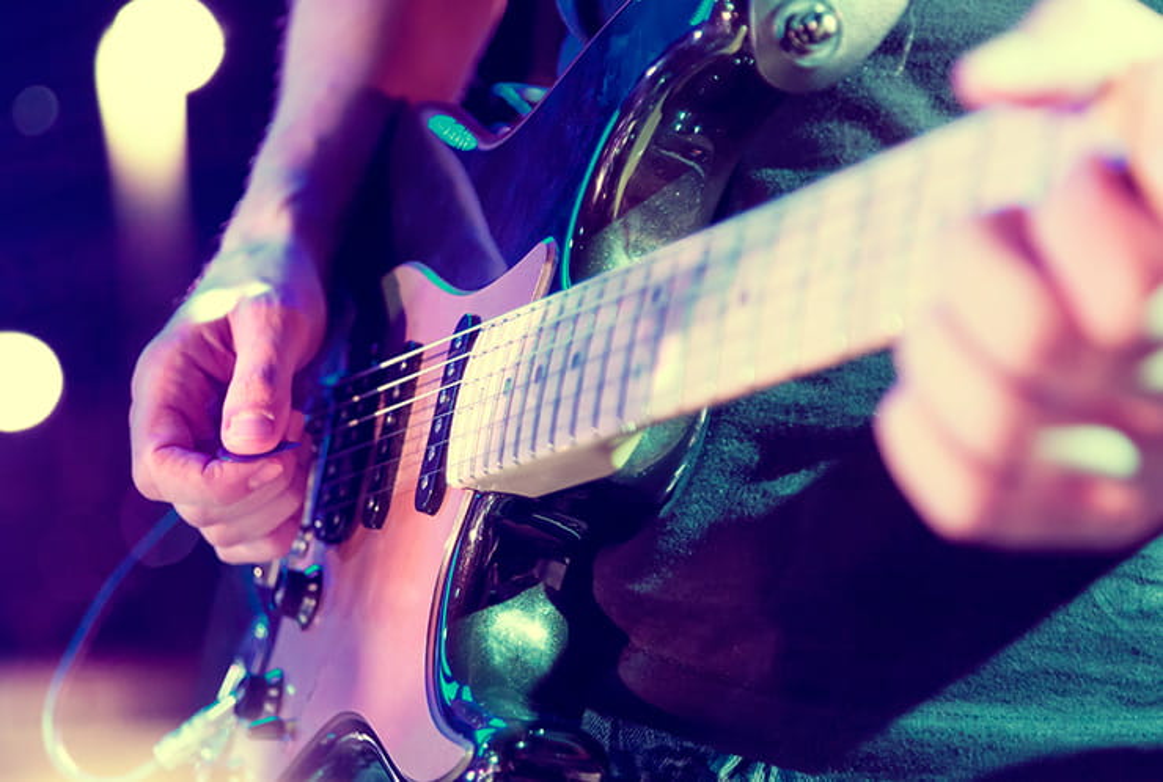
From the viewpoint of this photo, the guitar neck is 15.9 inches away.
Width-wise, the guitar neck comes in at 1.8 inches.
